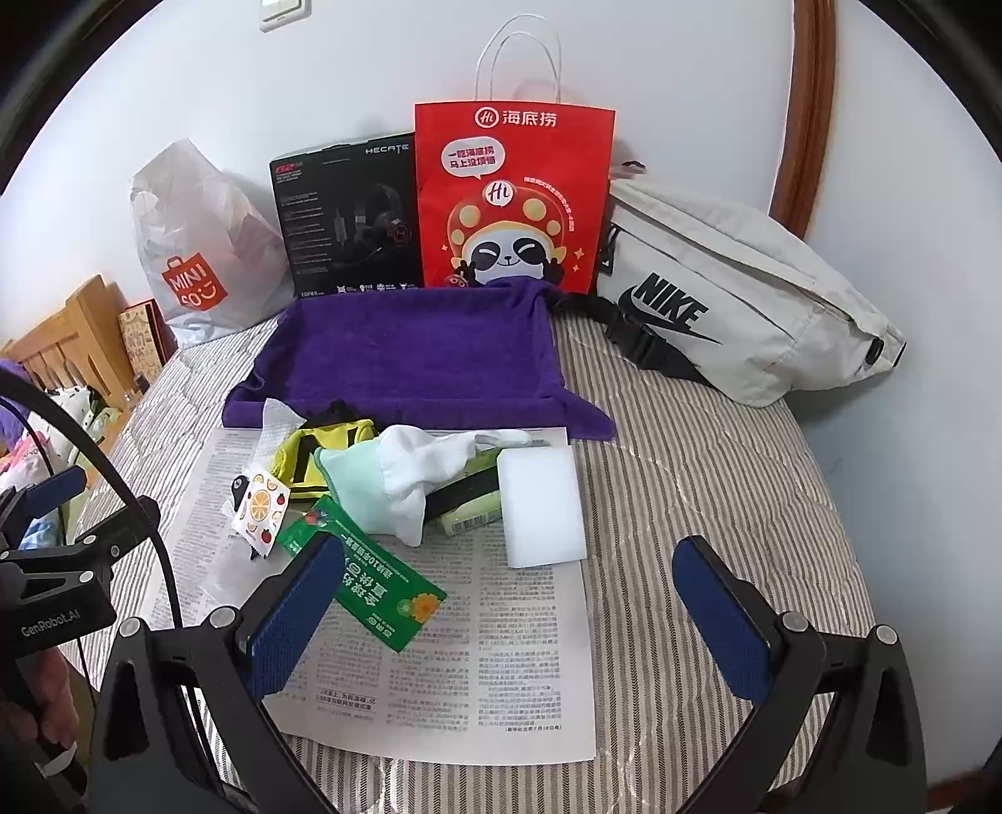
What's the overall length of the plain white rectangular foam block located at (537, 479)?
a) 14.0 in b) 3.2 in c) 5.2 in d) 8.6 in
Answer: b) 3.2 in
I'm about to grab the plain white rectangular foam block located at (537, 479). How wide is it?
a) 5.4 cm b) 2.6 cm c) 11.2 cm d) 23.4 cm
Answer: a) 5.4 cm
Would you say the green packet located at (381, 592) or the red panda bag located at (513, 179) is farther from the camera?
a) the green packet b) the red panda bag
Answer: b) the red panda bag
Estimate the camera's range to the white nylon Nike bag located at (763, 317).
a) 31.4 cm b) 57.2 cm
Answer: a) 31.4 cm
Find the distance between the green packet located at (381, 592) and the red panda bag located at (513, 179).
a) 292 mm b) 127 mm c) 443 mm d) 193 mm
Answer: c) 443 mm
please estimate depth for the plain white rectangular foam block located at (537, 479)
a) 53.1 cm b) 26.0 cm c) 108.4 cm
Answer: b) 26.0 cm
